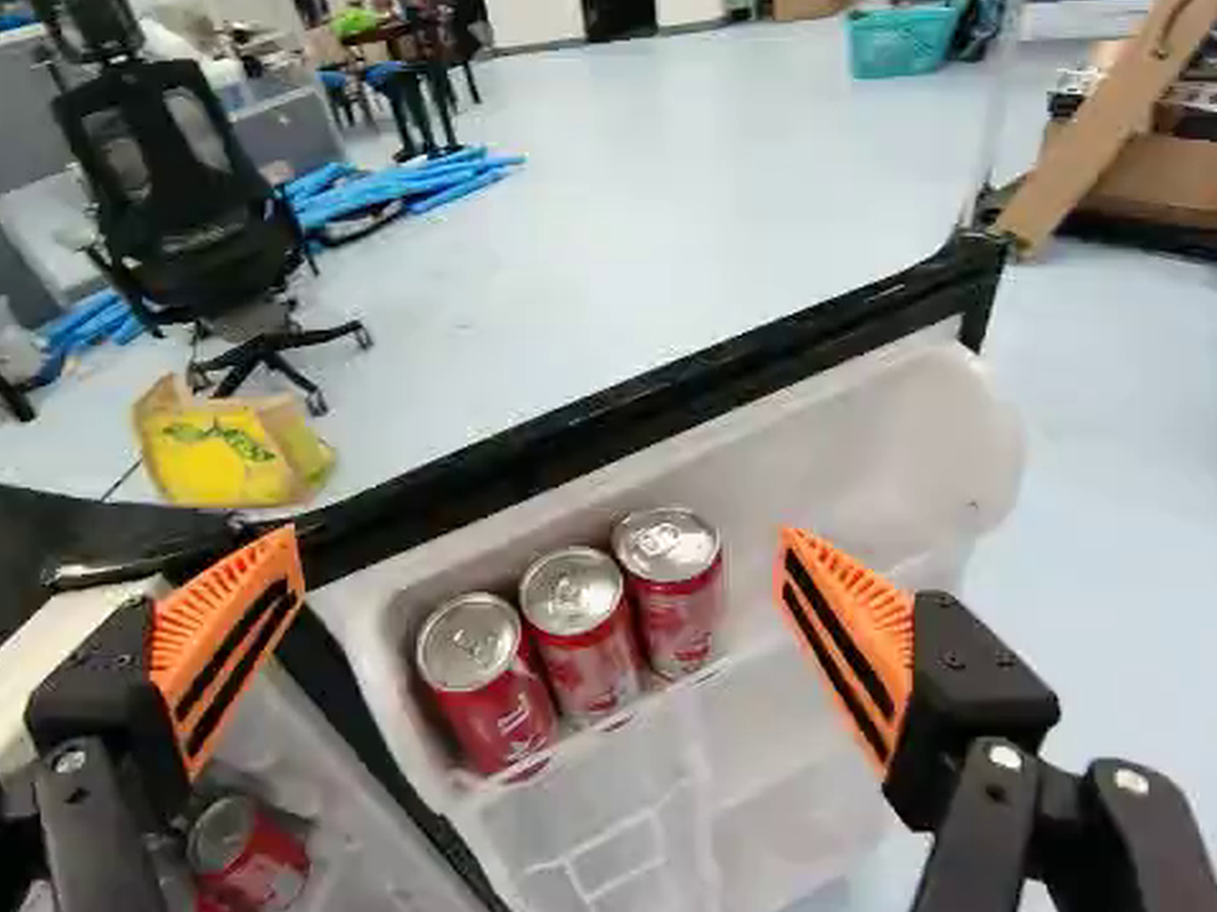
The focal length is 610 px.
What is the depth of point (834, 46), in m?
4.418
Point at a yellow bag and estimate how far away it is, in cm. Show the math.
Position in the image: (217, 445)
Opposite edges: (136, 432), (331, 467)
Size in the image = sqrt((331 - 136)^2 + (467 - 432)^2) = 198 px
Physical size ≈ 49.3 cm
Depth = focal length * physical size / size in the image = 610 * 49.3 / 198 = 151.9 cm
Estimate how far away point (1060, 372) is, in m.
1.392
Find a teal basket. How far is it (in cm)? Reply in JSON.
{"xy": [905, 44], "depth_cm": 338.1}
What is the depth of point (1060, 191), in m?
1.634
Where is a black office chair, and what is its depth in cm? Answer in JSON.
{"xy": [179, 196], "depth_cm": 155.6}
